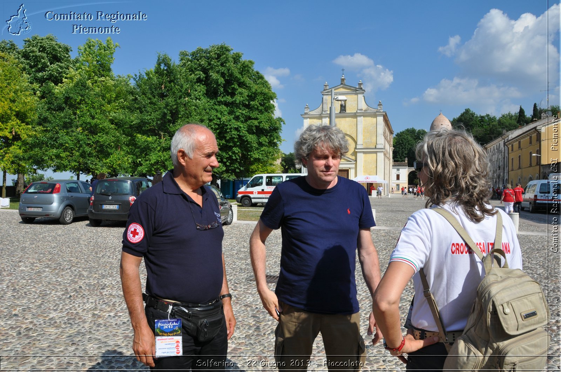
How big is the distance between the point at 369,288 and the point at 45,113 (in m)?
25.8

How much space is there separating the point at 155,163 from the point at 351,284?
21580mm

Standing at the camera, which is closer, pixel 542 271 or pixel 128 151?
pixel 542 271

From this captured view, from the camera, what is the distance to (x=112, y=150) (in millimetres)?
23734

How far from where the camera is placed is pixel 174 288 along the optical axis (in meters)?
2.19

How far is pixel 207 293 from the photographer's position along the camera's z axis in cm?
230

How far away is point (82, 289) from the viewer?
6.06m

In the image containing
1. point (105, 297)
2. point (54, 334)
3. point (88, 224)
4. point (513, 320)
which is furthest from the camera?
point (88, 224)

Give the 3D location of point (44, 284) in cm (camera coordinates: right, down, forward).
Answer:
(-383, 161, 634)

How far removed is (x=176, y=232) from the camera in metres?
2.20

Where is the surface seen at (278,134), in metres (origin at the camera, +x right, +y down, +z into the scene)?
(-0.19, -4.28, 32.62)

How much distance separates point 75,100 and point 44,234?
15.1m

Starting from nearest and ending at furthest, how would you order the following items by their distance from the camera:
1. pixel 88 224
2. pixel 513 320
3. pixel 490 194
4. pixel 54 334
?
pixel 513 320, pixel 490 194, pixel 54 334, pixel 88 224

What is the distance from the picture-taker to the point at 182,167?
240 centimetres

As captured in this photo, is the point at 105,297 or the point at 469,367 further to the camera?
the point at 105,297

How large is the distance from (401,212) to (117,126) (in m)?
19.6

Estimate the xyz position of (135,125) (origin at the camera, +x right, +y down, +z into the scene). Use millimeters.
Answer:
(-8328, -3496, 22375)

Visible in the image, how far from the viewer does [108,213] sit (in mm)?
13172

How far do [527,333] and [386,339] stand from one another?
51 centimetres

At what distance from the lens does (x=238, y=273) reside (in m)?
7.29

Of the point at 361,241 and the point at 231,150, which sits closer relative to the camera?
the point at 361,241

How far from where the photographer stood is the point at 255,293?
5.99m

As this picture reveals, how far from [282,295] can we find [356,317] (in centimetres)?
49
